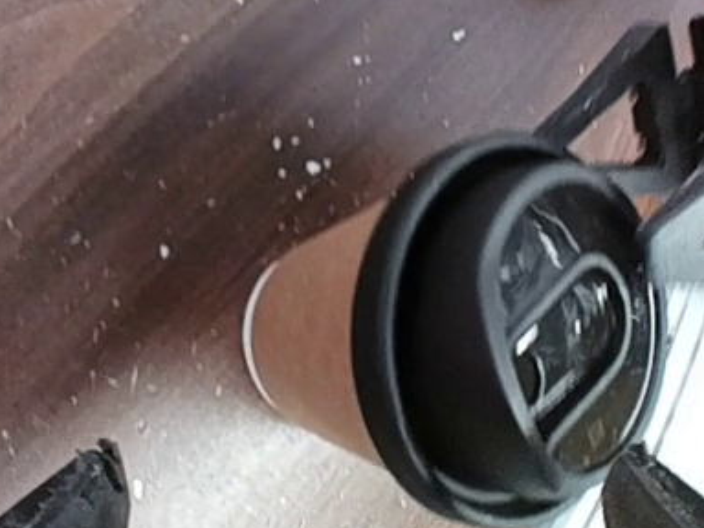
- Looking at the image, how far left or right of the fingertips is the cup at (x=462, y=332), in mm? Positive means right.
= 15
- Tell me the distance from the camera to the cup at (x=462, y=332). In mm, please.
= 96
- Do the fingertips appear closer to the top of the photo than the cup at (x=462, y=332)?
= no
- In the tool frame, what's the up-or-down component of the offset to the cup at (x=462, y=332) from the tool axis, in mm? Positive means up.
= 23
